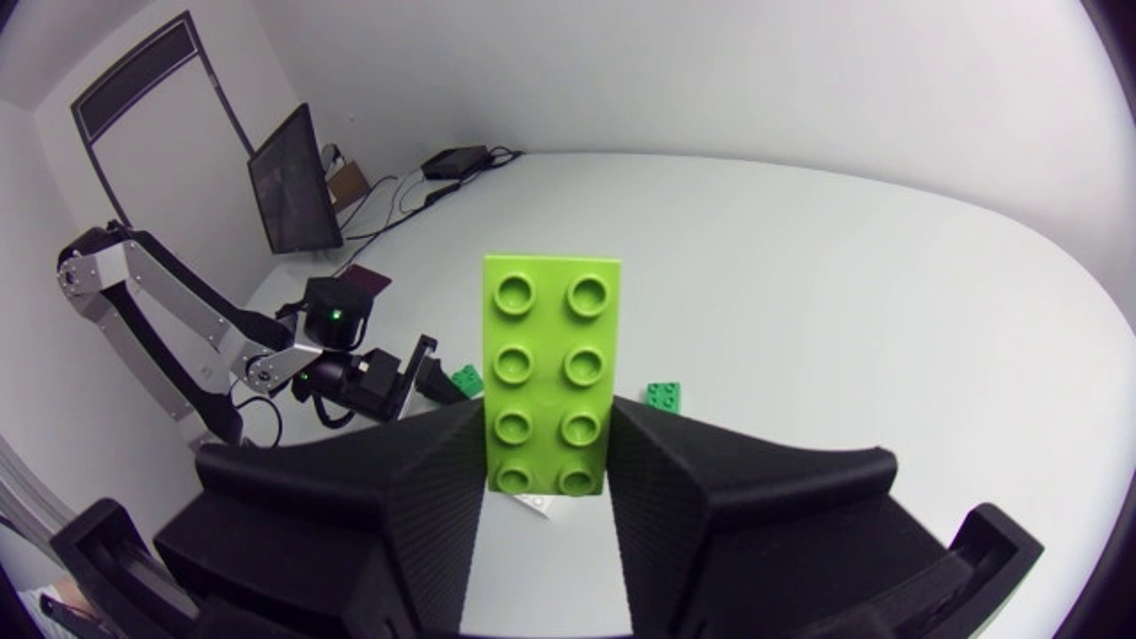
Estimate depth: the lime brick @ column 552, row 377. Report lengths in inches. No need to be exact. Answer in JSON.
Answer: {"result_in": 4}
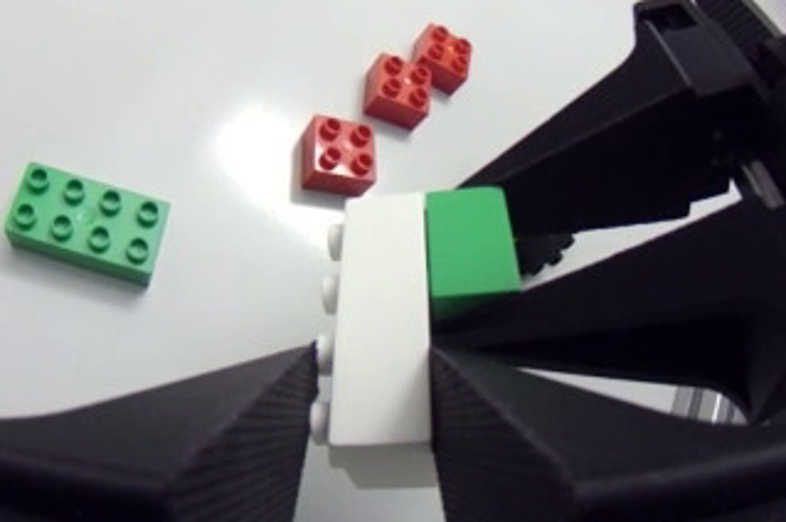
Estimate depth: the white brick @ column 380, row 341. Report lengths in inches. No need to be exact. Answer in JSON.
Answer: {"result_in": 5}
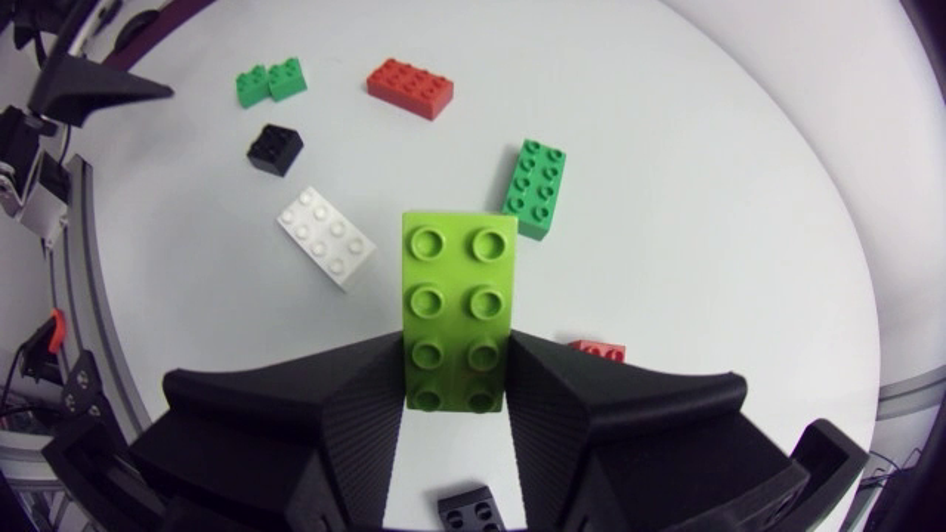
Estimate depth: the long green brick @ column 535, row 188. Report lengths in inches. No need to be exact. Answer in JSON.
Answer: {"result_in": 8}
